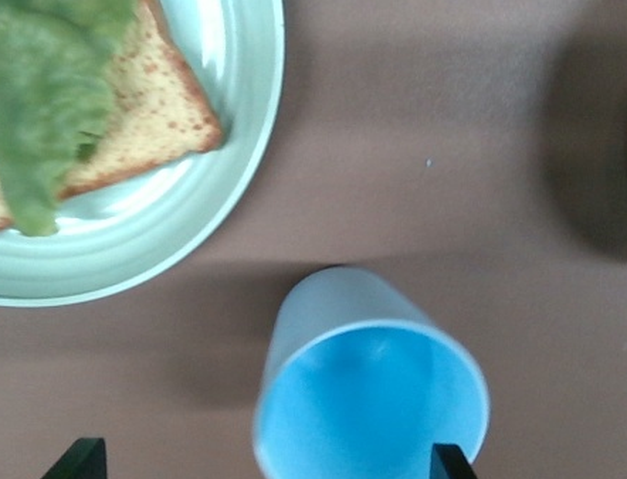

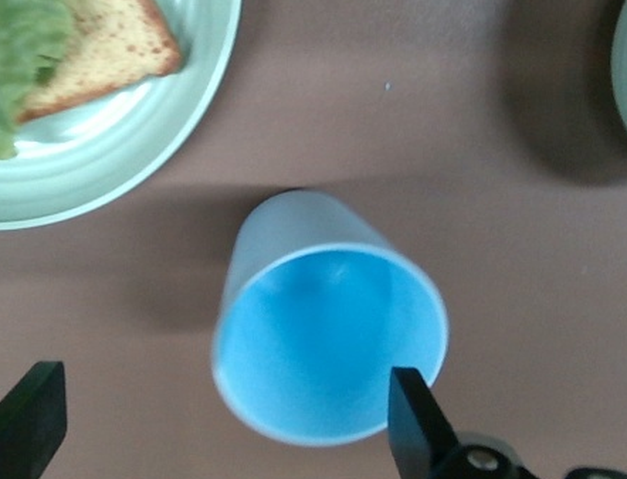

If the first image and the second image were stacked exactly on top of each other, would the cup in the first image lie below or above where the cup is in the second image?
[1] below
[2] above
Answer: 1
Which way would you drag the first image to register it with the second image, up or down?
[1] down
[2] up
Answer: 2
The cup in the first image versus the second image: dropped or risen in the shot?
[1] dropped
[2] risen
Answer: 1
